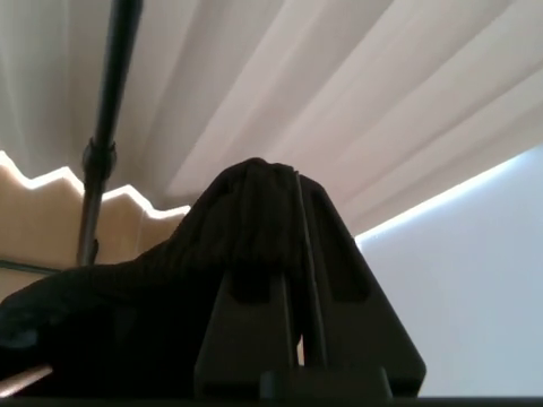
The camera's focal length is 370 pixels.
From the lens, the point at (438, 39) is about 70.3 centimetres away.
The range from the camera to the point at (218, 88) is 80.1 centimetres.
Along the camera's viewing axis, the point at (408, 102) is 83.6 centimetres out.
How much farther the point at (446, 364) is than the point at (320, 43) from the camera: 34.6 centimetres.
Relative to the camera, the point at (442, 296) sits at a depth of 111.3 centimetres.
